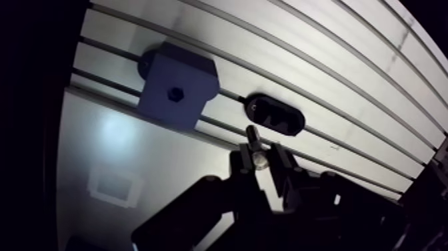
For a two-finger grasp, how wide is the black oval holder plate near (x=269, y=113)? -> 43mm
Camera-to-black oval holder plate near (x=269, y=113) range? -> 375mm
